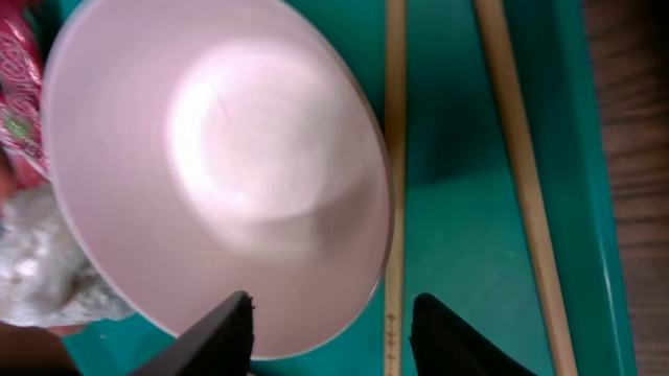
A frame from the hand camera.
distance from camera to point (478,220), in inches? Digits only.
4.9
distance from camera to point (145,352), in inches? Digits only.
8.4
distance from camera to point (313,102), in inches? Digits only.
4.8
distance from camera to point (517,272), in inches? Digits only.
5.0
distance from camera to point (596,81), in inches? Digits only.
4.1
